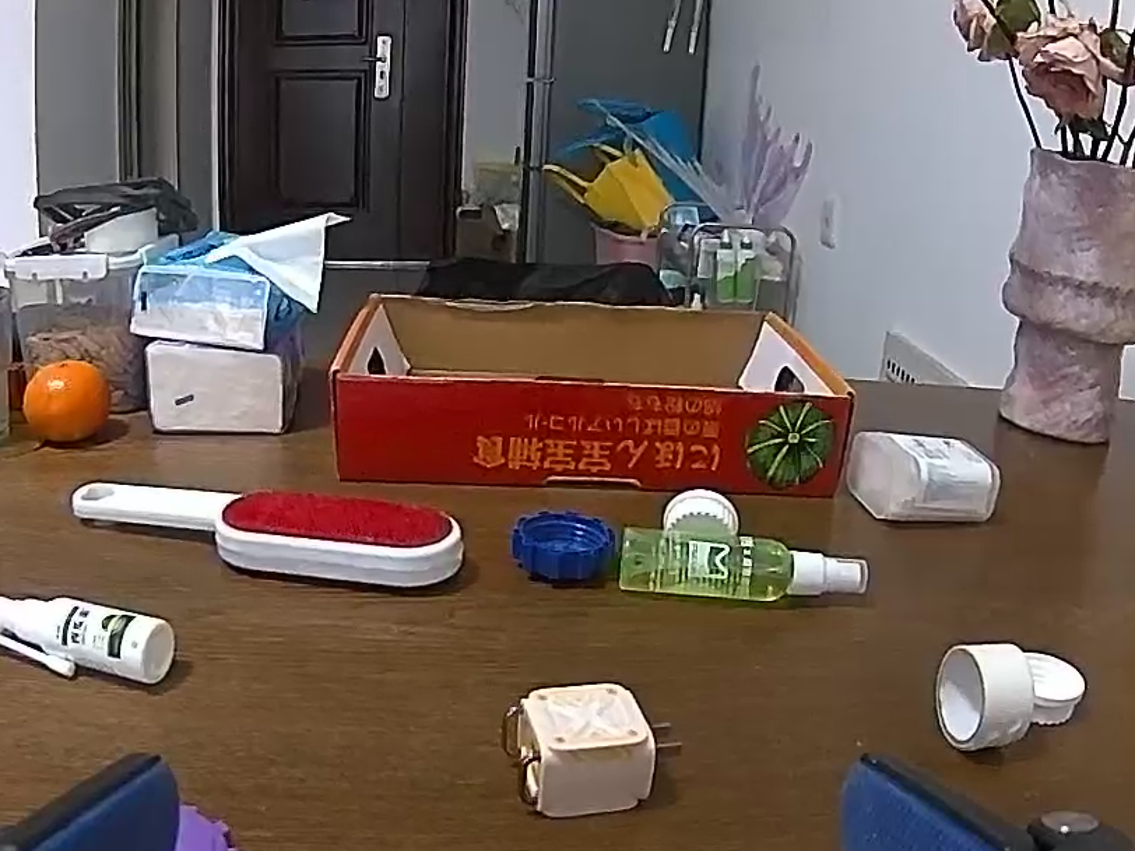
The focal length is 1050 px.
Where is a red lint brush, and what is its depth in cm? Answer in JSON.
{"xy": [309, 528], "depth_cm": 52.3}
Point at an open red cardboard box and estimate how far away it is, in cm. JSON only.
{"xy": [589, 442], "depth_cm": 64.1}
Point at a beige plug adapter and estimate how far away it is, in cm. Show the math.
Pixel: (584, 749)
Opposite edges: (580, 686), (592, 816)
Span in pixels = √((592 - 580)² + (816 - 686)²) = 131 px
Real span ≈ 4.9 cm
Depth = focal length × real span / span in pixels = 1050 × 4.9 / 131 = 39.3 cm
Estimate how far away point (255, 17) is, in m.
4.429
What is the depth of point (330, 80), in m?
4.585
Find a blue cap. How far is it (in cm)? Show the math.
Pixel: (561, 547)
Opposite edges: (510, 548), (615, 548)
Span in pixels = 615 - 510 = 105 px
Real span ≈ 5.4 cm
Depth = focal length × real span / span in pixels = 1050 × 5.4 / 105 = 54.0 cm
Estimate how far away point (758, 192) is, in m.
2.582
